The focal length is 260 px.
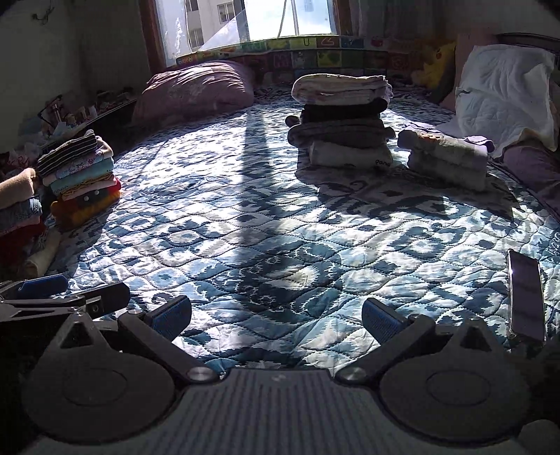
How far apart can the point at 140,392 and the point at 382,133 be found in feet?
2.028

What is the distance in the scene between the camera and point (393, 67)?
56.57 inches

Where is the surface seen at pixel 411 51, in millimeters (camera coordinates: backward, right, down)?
(-1311, 951, -1307)

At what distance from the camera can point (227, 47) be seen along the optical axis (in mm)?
1439

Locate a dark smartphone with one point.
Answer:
(525, 300)

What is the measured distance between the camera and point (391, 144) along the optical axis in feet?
2.206

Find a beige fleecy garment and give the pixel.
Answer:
[16,187]

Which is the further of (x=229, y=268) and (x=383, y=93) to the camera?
(x=383, y=93)

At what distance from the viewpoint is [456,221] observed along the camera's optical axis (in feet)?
1.247

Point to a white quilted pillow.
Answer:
(504, 94)

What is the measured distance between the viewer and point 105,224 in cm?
51.3

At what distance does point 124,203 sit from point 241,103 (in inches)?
37.67

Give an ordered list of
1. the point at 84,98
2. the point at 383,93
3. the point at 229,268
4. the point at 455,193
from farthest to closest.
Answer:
the point at 84,98, the point at 383,93, the point at 455,193, the point at 229,268

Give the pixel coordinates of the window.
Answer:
(265, 17)

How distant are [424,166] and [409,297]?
0.363m

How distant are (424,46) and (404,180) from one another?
163.1 cm

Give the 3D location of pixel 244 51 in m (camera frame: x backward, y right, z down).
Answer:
(-1.462, -0.221, -1.273)

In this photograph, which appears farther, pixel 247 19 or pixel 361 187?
pixel 247 19

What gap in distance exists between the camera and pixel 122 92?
1.596 m

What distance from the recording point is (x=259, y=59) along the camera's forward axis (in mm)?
1503

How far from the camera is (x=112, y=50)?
1.401 meters
